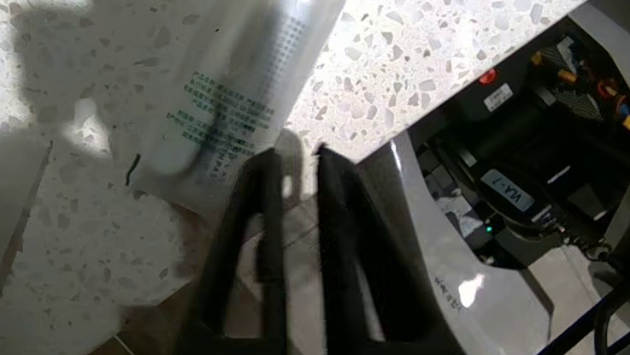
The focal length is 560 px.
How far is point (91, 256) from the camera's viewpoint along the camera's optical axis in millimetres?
162

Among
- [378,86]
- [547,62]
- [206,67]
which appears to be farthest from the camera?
[547,62]

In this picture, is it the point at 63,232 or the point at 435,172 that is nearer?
the point at 63,232

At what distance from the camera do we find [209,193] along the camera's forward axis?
0.498ft

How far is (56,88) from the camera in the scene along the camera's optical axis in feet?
0.484

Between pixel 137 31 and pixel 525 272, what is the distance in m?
0.924

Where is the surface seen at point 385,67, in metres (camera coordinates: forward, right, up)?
(0.165, 0.020, 0.032)

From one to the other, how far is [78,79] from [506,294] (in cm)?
92.2

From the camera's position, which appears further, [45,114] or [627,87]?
[627,87]

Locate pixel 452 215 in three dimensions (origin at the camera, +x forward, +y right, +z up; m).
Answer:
(0.897, 0.212, -0.060)

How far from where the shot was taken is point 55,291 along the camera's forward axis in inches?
6.41

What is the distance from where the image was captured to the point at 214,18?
0.140 meters

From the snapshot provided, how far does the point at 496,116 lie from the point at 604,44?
0.597 ft

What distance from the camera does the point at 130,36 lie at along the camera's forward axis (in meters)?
0.148

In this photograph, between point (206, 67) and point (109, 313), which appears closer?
point (206, 67)

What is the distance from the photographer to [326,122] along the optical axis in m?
0.166

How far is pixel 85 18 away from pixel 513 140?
0.804 m

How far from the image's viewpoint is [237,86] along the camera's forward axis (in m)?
0.142

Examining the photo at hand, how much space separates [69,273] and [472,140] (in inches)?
29.77

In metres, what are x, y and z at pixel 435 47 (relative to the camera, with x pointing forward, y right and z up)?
(0.166, 0.034, 0.037)

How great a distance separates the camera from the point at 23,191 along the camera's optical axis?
14.9cm

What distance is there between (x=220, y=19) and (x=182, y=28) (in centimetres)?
1.6

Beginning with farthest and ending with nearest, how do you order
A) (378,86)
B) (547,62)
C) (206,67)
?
(547,62), (378,86), (206,67)
